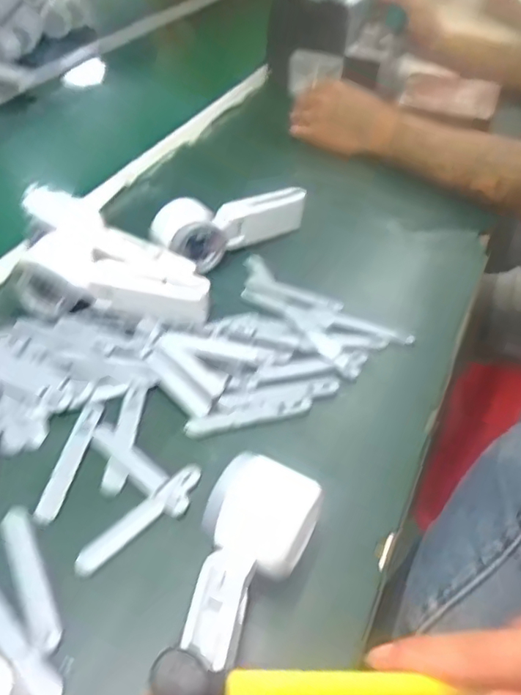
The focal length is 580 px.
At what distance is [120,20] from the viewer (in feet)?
5.473

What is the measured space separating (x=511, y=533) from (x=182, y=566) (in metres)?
0.225

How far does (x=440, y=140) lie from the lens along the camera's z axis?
0.690 metres

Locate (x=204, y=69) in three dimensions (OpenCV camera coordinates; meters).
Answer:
(-0.162, -0.811, 1.678)

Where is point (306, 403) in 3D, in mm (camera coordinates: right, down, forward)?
(35, 42, 436)

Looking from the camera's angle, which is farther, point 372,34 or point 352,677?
point 372,34

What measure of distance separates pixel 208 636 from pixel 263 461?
10.1cm

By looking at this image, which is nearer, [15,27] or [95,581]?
[95,581]

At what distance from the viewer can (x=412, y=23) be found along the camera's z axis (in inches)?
34.90

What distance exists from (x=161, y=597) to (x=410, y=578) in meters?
0.198

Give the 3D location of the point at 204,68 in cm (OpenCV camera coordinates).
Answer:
(-16.2, -81.2, 167.7)

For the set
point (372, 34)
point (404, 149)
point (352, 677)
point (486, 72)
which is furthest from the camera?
point (486, 72)

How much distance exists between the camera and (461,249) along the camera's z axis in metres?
0.617

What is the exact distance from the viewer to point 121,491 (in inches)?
15.25

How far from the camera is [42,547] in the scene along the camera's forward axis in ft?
1.187

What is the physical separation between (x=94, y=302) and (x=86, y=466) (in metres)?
0.162

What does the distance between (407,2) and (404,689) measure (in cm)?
91.3

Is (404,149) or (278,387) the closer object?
(278,387)

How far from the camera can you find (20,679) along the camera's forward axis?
30.1cm

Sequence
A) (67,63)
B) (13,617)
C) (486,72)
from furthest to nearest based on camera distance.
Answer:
(67,63)
(486,72)
(13,617)

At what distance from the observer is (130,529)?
369 mm

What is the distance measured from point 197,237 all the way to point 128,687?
37.7 centimetres

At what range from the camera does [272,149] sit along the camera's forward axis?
2.846ft
